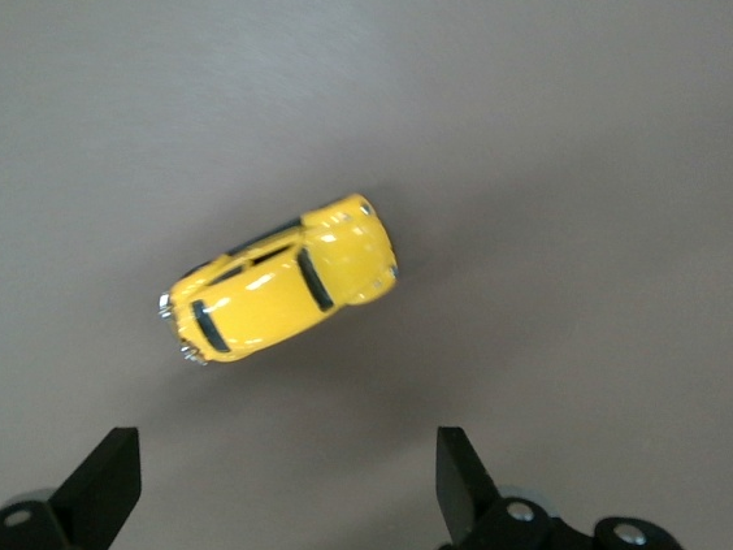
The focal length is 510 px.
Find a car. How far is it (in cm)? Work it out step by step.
Location: (281, 295)
Opposite edges: (176, 330), (387, 236)
Apparent span = √((387 - 176)² + (330 - 236)²) = 231 px
Real span ≈ 10.5 cm
Depth = focal length × real span / apparent span = 510 × 10.5 / 231 = 23.2 cm
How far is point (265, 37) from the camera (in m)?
0.220
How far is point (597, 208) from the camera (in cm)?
24.3
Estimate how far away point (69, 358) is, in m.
0.244
